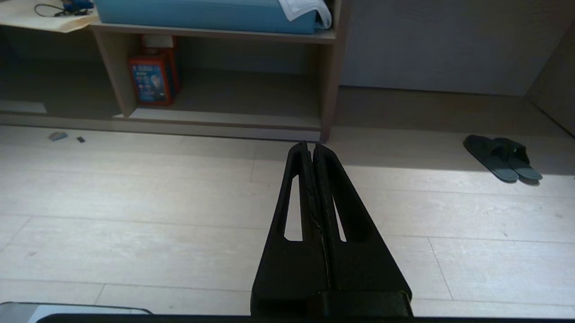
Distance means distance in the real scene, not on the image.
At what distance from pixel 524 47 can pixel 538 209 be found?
92.0 centimetres

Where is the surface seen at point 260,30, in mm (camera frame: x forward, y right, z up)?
(952, -96, 432)

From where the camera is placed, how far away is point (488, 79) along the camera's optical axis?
1.559 meters

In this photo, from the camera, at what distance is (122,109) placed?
1.127 metres

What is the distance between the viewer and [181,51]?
1459 mm

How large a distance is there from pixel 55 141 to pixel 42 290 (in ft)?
2.126

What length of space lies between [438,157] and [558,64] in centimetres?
89.0

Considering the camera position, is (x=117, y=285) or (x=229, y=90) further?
(x=229, y=90)

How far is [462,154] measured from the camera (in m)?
1.209

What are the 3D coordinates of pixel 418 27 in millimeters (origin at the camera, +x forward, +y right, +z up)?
(1402, 625, 653)

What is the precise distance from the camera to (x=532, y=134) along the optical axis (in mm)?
1354

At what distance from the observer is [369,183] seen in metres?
1.055

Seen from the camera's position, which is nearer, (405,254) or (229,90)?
(405,254)

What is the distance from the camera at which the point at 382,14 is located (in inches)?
54.00

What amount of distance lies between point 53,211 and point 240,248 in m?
0.591

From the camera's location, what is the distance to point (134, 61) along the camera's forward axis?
3.637 feet

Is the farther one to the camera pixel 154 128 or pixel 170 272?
pixel 154 128

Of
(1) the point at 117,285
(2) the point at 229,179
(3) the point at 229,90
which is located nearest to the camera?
(1) the point at 117,285

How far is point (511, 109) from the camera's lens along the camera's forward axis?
1.514m

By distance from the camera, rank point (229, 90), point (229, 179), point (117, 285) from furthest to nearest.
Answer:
point (229, 90), point (229, 179), point (117, 285)

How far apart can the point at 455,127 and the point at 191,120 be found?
118.5cm

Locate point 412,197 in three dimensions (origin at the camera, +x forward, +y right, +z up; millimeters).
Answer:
(1013, 427, -126)

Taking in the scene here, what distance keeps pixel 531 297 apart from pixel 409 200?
1.306 feet
